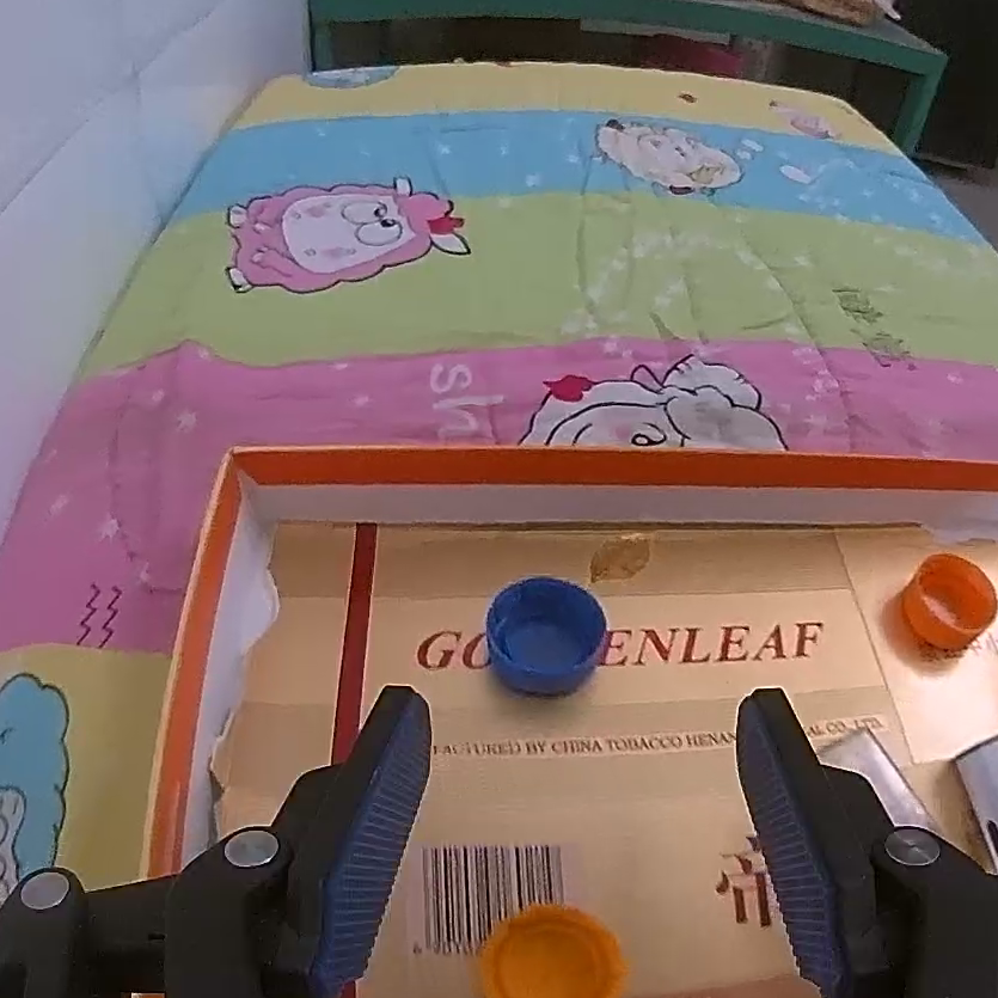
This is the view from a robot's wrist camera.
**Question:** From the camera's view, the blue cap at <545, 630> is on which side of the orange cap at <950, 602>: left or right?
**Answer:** Left

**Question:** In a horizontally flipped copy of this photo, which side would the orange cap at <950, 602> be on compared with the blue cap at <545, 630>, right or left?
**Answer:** Left

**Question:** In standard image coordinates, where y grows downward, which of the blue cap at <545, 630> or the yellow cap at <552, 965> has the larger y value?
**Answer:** The yellow cap

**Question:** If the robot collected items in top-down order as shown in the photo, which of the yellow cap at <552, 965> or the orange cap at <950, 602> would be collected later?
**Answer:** The yellow cap

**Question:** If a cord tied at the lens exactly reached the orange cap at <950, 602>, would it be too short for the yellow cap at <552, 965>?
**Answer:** No

